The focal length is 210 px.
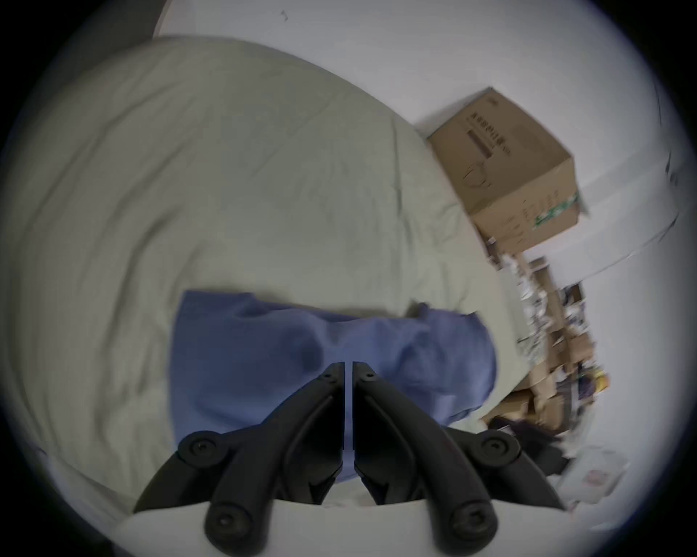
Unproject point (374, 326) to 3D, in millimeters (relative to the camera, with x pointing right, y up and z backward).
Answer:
(26, -48, -204)

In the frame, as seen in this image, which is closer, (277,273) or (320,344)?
(320,344)

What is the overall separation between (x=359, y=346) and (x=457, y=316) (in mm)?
190

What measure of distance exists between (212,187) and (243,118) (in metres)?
0.16

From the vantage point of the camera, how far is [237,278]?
0.16 meters

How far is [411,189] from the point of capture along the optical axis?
421 millimetres

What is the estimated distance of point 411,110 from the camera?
765 mm

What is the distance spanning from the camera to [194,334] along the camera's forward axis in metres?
0.12

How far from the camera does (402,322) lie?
0.752ft

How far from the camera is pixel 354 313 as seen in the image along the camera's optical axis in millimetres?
217

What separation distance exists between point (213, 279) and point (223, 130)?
216mm

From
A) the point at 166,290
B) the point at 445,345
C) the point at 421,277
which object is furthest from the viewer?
the point at 421,277

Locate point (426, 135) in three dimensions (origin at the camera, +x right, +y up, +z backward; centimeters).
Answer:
(42.1, 78.6, -89.5)

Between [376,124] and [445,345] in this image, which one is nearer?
[445,345]

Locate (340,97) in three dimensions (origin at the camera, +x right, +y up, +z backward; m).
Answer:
(-0.025, 0.560, -0.471)

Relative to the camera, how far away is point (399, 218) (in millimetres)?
338

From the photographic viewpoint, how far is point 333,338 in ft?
0.58

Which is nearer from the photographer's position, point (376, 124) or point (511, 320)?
point (376, 124)

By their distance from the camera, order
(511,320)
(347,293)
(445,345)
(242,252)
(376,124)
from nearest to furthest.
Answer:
(242,252), (347,293), (445,345), (376,124), (511,320)

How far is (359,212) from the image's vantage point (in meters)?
0.28

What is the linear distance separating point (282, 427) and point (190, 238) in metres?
0.17

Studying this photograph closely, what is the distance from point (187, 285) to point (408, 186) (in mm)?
445

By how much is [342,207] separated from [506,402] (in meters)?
1.43
